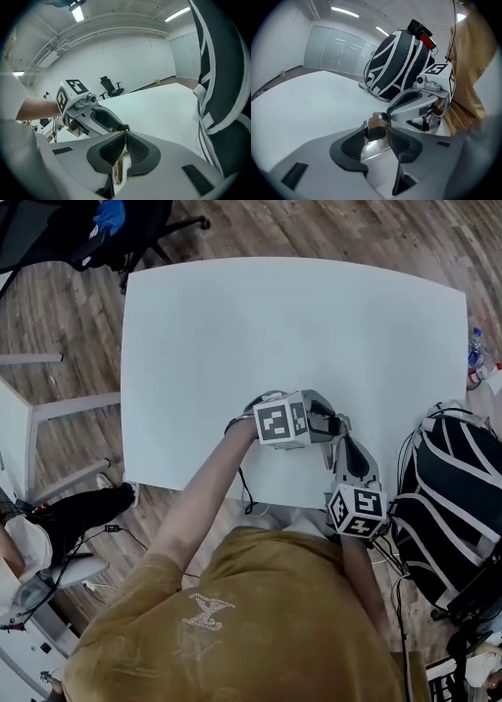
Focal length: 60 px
I'm trying to figure out if the surface at <159, 52> or the surface at <74, 72> is closer to the camera. Which?
The surface at <74, 72>

Tell me how far into the scene the surface at <97, 92> sits, measured from the camera. Answer in cm.
233 centimetres

Hey, which is nearer the camera, the surface at <162, 133> or the surface at <122, 80>?
The surface at <162, 133>

